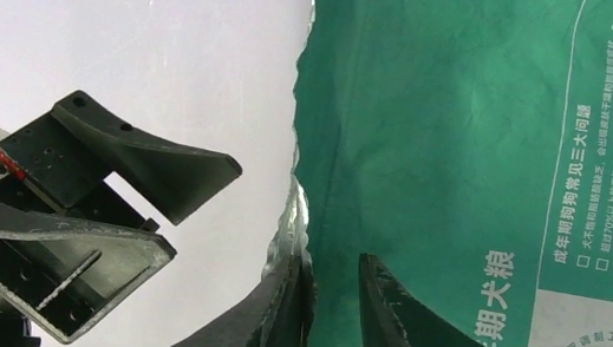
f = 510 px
Input: Figure out whether the surface at <86, 119> or the surface at <11, 119> is nearer the camera.
Output: the surface at <86, 119>
Input: How far is the surface at <11, 119> located from the surface at <386, 335>?
Output: approx. 832 mm
Input: Tell me which of the surface at <386, 335> and the surface at <434, 179> sits nearer to the lens.
Output: the surface at <386, 335>
Input: Let me know the depth of the surface at <268, 227>.
Output: approx. 963 mm
